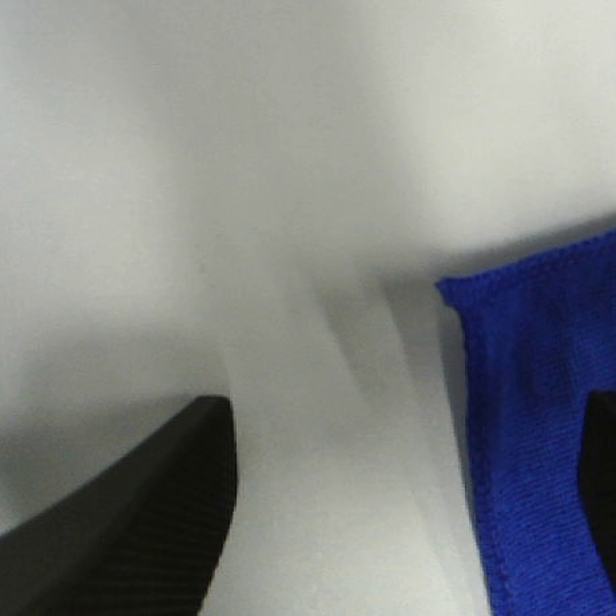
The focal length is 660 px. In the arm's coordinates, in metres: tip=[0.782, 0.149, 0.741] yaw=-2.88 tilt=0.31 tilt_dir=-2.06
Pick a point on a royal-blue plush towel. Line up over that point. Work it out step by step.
Royal-blue plush towel: pixel (565, 324)
Going straight down, the gripper lands at: (382, 405)
Error right in the image ≈ 0.042 m
Error up in the image ≈ 0.017 m
Image right, in the arm's axes = (cos(yaw), sin(yaw)) = (cos(-2.88), sin(-2.88)) = (-0.966, -0.259)
Image up, in the arm's axes = (-sin(yaw), cos(yaw)) = (0.259, -0.966)
Move = error right × image right + error up × image up = 0.042 × (-0.966, -0.259) + 0.017 × (0.259, -0.966) = (-0.036, -0.027) m
Target = tip + move = (0.782, 0.149) + (-0.036, -0.027) = (0.746, 0.122) m
Distance to move = √((-0.036)² + (-0.027)²) = 0.045 m
Lined up already (within 0.02 m)? 0.045 ≥ 0.02, so no
